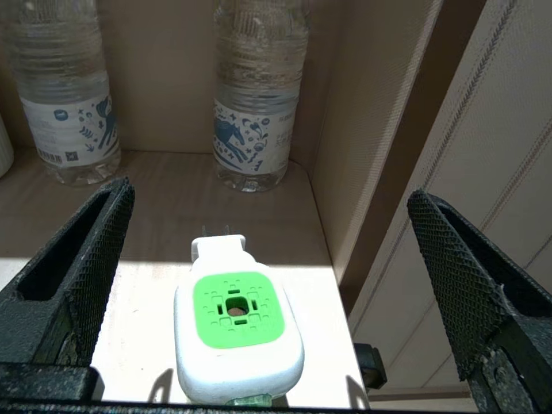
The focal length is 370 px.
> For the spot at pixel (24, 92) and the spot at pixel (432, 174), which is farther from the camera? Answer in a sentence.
That's the spot at pixel (432, 174).
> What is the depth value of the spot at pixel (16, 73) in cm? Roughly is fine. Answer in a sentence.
It's about 29 cm away.
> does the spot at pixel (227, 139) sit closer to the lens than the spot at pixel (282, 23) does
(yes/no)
no
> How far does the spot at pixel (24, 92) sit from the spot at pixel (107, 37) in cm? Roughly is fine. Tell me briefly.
Roughly 10 cm in a straight line.
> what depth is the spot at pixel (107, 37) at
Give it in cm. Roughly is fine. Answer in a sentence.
That's 34 cm.
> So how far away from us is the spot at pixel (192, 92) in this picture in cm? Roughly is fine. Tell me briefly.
About 38 cm from the camera.
